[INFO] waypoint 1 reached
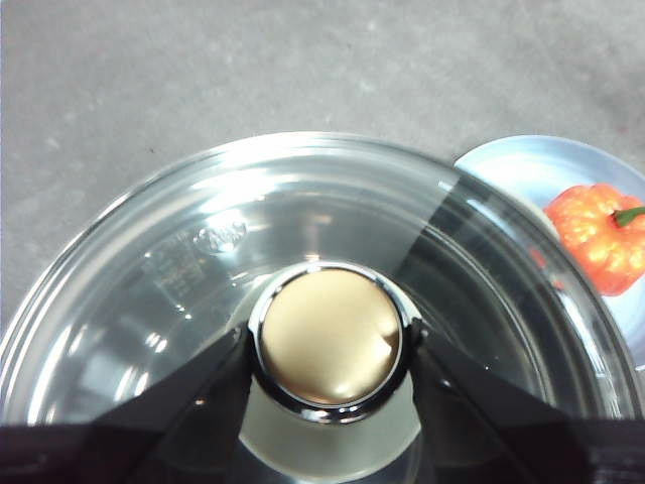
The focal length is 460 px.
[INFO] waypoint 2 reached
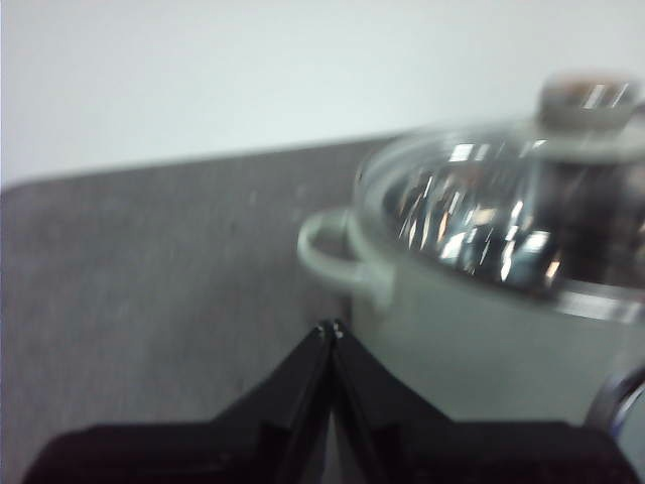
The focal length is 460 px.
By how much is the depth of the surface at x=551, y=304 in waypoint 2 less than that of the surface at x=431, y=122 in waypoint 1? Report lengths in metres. 0.251m
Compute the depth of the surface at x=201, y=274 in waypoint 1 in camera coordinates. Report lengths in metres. 0.229m
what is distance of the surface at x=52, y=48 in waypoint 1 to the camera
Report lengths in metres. 0.456m
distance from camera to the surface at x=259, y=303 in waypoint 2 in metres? 0.402m
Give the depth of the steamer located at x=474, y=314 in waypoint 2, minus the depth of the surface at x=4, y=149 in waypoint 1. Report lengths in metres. -0.210m
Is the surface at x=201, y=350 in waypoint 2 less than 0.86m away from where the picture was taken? yep
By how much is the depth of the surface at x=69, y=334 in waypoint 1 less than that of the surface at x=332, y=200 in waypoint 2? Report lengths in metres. 0.371m
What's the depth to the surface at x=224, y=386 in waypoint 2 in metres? 0.323m
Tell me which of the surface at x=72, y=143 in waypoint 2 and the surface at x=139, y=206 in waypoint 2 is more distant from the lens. the surface at x=72, y=143 in waypoint 2
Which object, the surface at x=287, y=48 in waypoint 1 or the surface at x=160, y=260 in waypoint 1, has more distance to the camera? the surface at x=287, y=48 in waypoint 1
